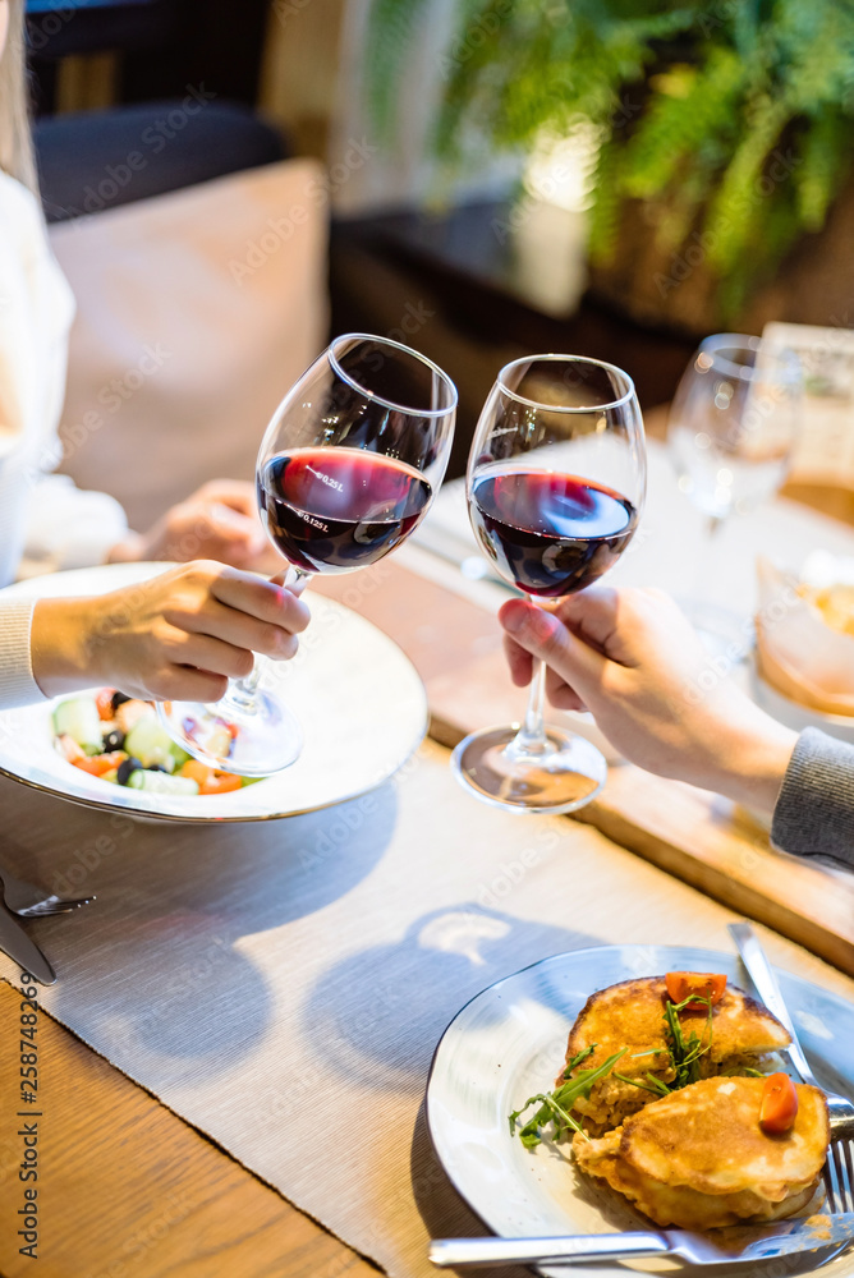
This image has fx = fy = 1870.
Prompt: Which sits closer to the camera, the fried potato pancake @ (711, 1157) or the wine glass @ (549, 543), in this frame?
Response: the fried potato pancake

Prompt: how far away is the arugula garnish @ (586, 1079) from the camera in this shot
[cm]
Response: about 77.1cm

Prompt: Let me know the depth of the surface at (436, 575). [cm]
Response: about 118.8cm

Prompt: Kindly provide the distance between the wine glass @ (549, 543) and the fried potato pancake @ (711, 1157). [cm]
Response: about 27.9cm

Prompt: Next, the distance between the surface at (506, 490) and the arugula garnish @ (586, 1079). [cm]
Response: about 27.0cm

